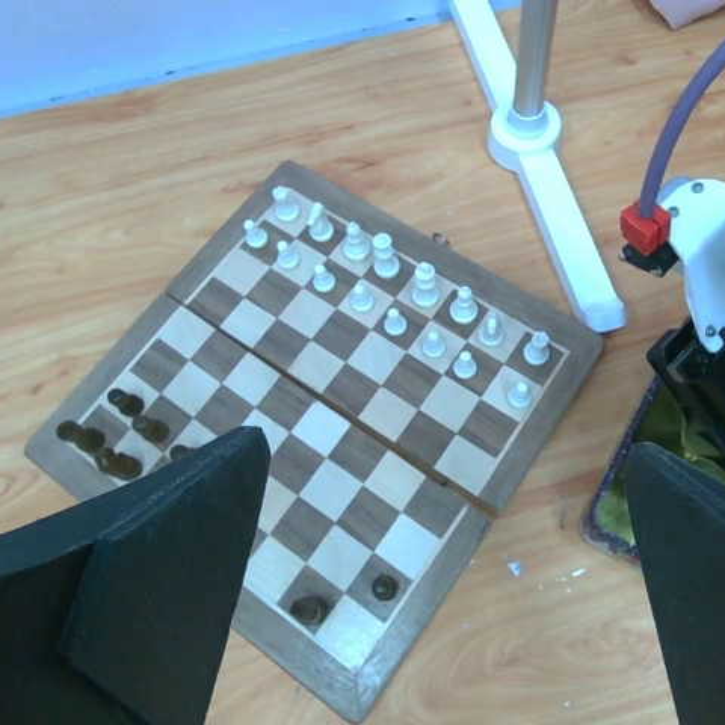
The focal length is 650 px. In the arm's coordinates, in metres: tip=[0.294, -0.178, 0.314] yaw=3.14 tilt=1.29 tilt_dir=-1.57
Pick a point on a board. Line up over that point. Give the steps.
Board: pixel (325, 376)
Spot straight below the gripper: (456, 580)
Gap right in the picture ≈ -0.091 m
Gap up in the picture ≈ 0.132 m
Picture right, in the arm's axes = (cos(yaw), sin(yaw)) = (cos(3.14), sin(3.14)) = (-1.000, 0.002)
Picture up, in the arm's axes = (-sin(yaw), cos(yaw)) = (-0.002, -1.000)
Move = gap right × picture right + gap up × picture up = -0.091 × (-1.000, 0.002) + 0.132 × (-0.002, -1.000) = (0.091, -0.132) m
New position = tip + move = (0.294, -0.178) + (0.091, -0.132) = (0.385, -0.310) m
Distance to move = √(0.091² + (-0.132)²) = 0.160 m
Lined up before the move (within 0.02 m)? 0.160 ≥ 0.02, so no
